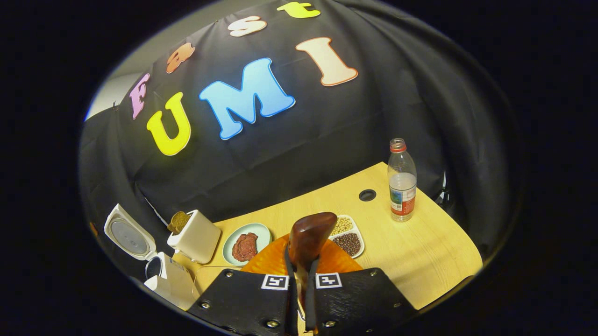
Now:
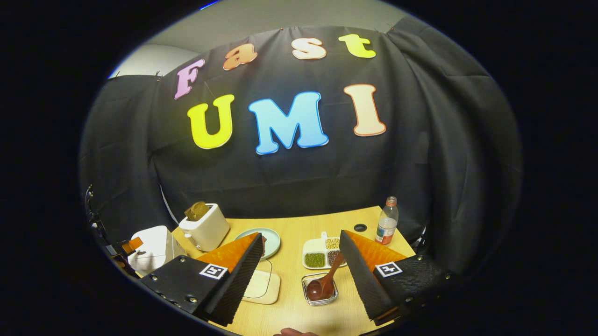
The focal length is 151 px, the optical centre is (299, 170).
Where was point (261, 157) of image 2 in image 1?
[229, 142]
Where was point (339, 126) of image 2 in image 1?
[302, 82]
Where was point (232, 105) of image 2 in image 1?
[183, 101]
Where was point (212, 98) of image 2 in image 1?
[164, 103]
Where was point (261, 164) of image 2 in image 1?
[231, 150]
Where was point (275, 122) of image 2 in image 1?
[230, 101]
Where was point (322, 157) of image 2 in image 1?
[294, 121]
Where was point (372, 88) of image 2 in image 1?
[326, 40]
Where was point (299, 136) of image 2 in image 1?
[260, 105]
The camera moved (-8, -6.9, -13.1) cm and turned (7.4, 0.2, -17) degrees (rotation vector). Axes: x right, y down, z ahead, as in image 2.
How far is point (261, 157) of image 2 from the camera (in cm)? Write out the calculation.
Same point in image 1: (229, 142)
Lens distortion: too large to triangulate
Estimated depth ≈ 74.1 cm
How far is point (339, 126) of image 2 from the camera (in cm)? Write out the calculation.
Same point in image 1: (302, 82)
Lens distortion: too large to triangulate
Estimated depth ≈ 68.9 cm
